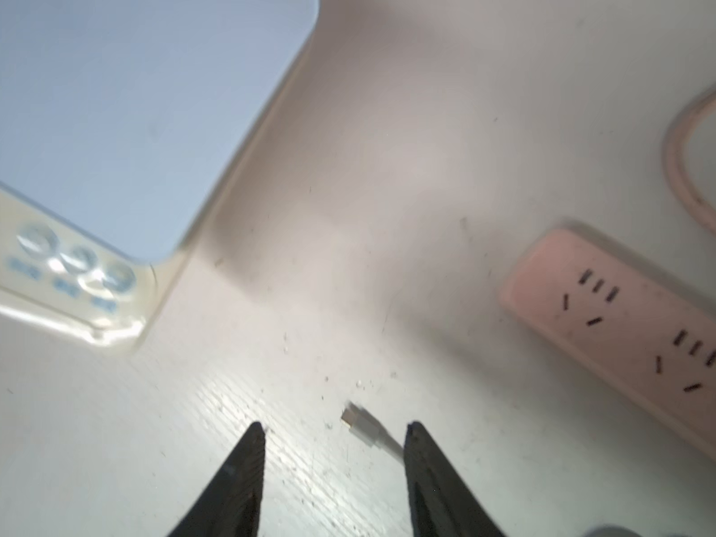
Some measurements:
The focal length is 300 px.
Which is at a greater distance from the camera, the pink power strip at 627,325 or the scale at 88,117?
pink power strip
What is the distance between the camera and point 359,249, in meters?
0.197
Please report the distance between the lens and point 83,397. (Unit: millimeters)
206
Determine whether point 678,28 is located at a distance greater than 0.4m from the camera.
nope
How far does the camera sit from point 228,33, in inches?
4.4
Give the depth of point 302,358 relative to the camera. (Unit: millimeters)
191
